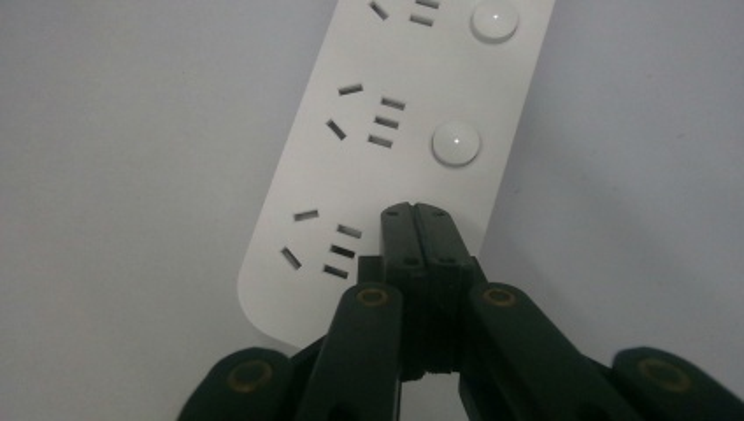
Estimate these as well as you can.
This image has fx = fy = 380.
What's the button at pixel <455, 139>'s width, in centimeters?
1.4 centimeters, roughly.
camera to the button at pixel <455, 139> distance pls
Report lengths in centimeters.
Around 11.5 centimeters.
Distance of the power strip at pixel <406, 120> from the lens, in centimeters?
Maybe 11.8 centimeters.
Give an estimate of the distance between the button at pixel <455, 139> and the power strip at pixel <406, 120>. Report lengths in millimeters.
Around 16 millimeters, point to point.
